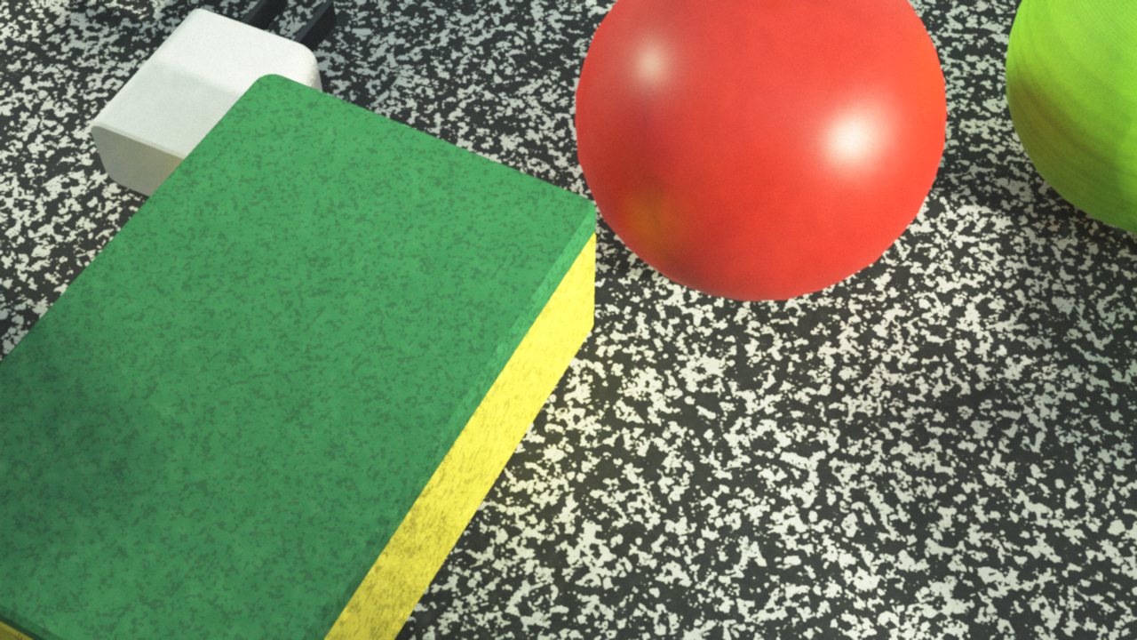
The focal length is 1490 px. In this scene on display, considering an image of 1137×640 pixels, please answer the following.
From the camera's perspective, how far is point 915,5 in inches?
13.03

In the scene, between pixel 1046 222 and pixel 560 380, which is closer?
pixel 560 380

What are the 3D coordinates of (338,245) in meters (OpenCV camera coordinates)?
(-0.038, -0.012, 0.246)

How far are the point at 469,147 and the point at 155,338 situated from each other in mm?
92

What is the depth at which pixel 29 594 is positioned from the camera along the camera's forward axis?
0.687ft

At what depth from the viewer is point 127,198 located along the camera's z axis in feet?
0.98

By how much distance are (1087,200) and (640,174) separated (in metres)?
0.09

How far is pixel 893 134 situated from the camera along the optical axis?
24.3 cm

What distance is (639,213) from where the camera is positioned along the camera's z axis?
253 mm

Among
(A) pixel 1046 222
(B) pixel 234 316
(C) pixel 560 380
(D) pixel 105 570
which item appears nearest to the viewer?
(D) pixel 105 570

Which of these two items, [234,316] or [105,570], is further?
[234,316]

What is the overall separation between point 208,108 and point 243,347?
0.235 ft

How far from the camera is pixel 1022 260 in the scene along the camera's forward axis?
0.948 ft

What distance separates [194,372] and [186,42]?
0.09 metres

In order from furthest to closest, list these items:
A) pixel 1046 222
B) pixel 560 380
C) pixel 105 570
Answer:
pixel 1046 222
pixel 560 380
pixel 105 570

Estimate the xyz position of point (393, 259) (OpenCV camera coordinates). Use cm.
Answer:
(-2.9, -1.0, 24.4)

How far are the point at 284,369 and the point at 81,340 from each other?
0.03 m

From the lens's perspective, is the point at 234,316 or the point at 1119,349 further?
the point at 1119,349

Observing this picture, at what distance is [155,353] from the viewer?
0.23 metres

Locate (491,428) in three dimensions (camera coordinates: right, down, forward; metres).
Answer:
(-0.013, 0.018, 0.244)

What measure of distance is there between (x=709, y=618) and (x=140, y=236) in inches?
4.46

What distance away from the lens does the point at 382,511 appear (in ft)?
0.71

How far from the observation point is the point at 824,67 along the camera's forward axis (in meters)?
0.24
